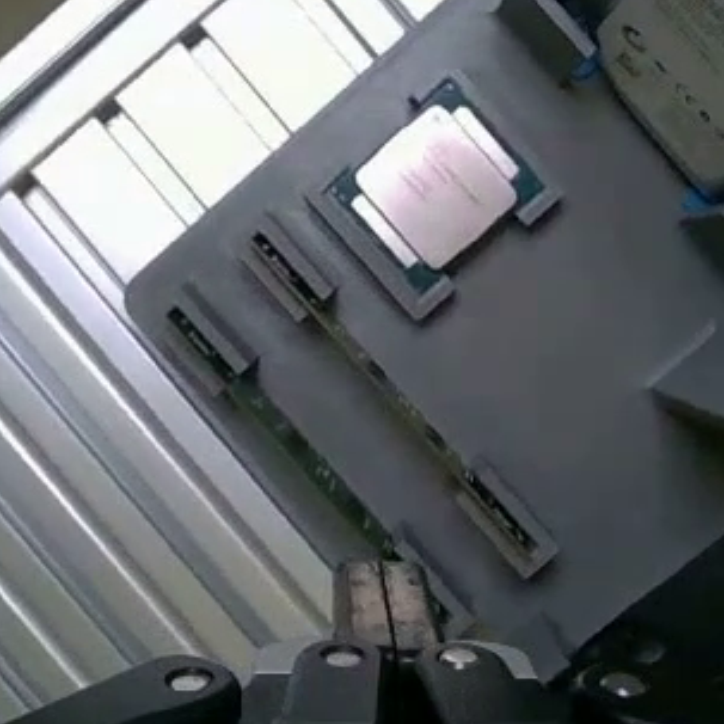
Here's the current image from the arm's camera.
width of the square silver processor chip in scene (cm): 4
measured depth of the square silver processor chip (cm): 30
